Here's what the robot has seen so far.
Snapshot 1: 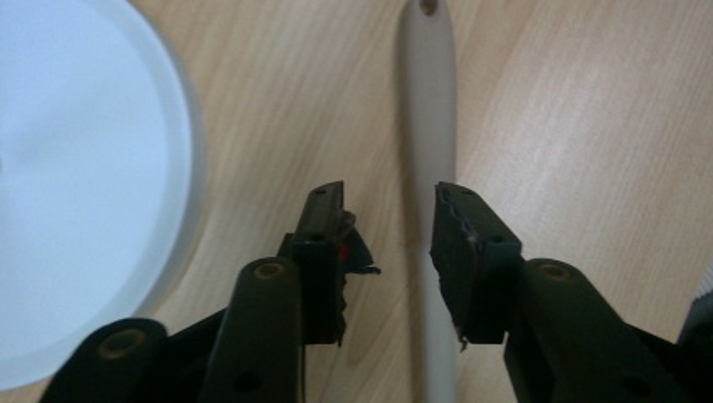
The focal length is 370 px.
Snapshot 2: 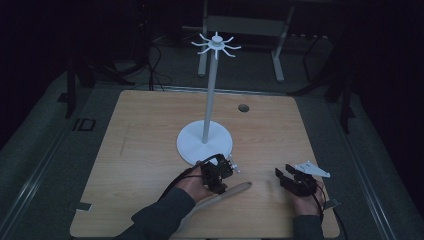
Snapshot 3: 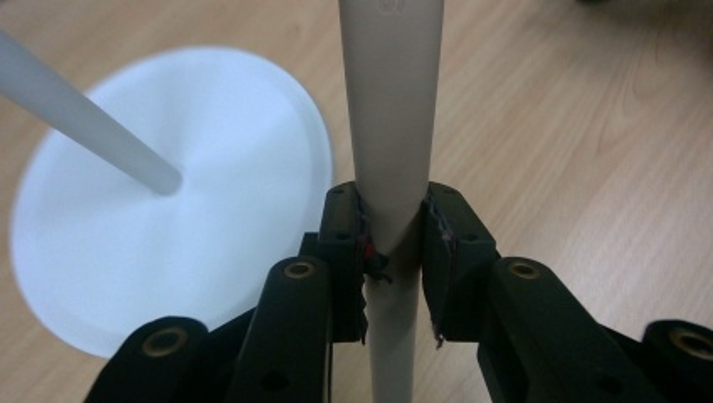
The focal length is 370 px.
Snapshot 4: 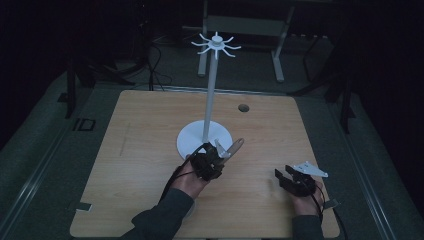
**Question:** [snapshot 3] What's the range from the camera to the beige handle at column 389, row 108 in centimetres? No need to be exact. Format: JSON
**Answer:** {"result_cm": 7}

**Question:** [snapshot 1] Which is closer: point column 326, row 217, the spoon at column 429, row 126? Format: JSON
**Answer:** {"result": "point column 326, row 217"}

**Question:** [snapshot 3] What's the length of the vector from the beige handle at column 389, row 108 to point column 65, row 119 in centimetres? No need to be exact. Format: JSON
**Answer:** {"result_cm": 16}

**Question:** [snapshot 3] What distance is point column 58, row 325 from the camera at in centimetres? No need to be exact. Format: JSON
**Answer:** {"result_cm": 21}

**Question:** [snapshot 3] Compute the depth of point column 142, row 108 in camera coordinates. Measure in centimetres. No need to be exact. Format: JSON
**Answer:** {"result_cm": 25}

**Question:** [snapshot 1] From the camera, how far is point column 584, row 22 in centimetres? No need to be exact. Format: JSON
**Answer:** {"result_cm": 17}

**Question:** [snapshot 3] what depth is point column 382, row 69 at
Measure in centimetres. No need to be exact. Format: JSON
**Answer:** {"result_cm": 7}

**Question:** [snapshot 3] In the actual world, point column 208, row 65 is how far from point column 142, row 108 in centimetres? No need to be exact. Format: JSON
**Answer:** {"result_cm": 6}

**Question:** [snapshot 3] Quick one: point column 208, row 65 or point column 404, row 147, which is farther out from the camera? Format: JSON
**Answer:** {"result": "point column 208, row 65"}

